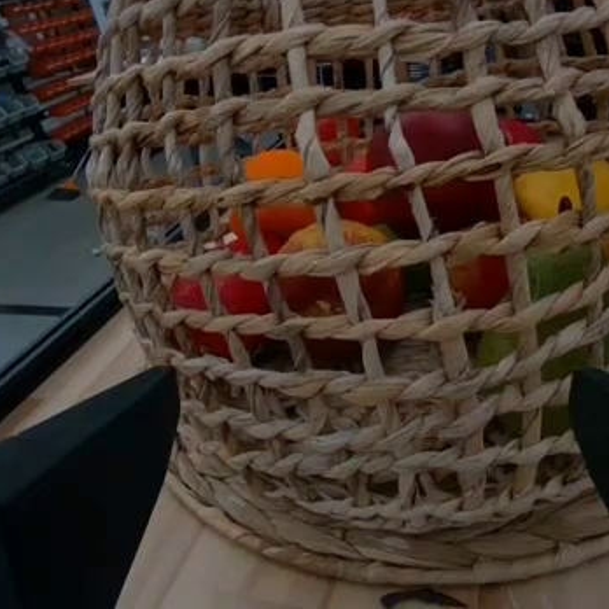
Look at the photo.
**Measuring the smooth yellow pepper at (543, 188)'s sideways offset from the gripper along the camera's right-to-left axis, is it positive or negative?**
negative

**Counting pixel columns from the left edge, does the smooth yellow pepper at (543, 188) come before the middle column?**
no

